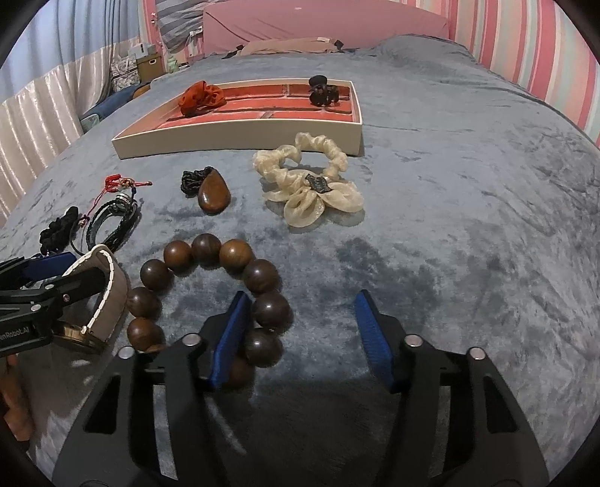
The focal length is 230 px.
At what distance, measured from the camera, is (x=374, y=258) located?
0.448 feet

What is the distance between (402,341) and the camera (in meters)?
0.07

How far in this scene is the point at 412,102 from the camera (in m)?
0.38

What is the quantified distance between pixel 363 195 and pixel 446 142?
0.628ft

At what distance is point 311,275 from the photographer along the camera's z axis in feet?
0.43

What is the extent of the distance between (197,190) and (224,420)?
165mm

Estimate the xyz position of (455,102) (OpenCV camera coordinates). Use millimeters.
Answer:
(382, -336, 401)

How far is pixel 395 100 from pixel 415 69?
0.64 metres

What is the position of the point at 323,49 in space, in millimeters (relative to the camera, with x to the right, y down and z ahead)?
(148, -1232, 1135)

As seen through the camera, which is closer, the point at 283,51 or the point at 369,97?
the point at 369,97

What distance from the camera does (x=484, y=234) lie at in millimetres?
144

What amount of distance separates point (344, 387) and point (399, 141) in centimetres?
25.9

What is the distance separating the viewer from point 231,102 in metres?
0.36

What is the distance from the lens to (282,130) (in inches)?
7.97

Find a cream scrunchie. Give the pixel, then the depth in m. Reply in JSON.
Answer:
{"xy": [311, 180], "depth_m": 0.154}

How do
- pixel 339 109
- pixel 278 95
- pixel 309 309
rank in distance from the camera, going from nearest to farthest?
pixel 309 309 → pixel 339 109 → pixel 278 95

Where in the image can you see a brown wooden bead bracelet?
(210, 289)

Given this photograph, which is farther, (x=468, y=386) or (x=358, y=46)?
(x=358, y=46)

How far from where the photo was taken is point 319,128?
7.71 inches
